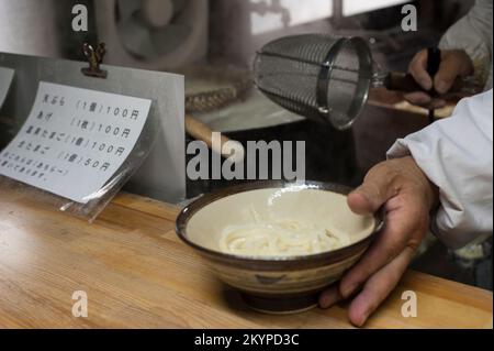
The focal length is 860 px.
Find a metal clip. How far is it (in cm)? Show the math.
Position in the image: (94, 61)
Edge pixels: (90, 45), (96, 77)
Apparent span = sqrt((96 - 90)**2 + (77 - 45)**2) = 33 px
Physical span ~ 3.7 cm
Distance = focal length * physical span / apparent span = 860 * 3.7 / 33 = 96.4 cm
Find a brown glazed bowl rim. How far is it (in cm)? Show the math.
Position in the image: (257, 187)
Edge pixels: (176, 220), (382, 225)
Apparent span = sqrt((382 - 176)**2 + (225 - 220)**2) = 206 px
Physical span ~ 17.9 cm
Distance = focal length * physical span / apparent span = 860 * 17.9 / 206 = 74.7 cm
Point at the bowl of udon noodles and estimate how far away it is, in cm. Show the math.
Position in the image: (277, 239)
Edge pixels: (178, 234), (369, 243)
Apparent span = sqrt((369 - 178)**2 + (243 - 234)**2) = 191 px
Physical span ~ 16.4 cm
Distance = focal length * physical span / apparent span = 860 * 16.4 / 191 = 73.8 cm
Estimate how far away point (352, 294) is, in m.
0.732
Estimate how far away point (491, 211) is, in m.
0.694
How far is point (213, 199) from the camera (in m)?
0.771
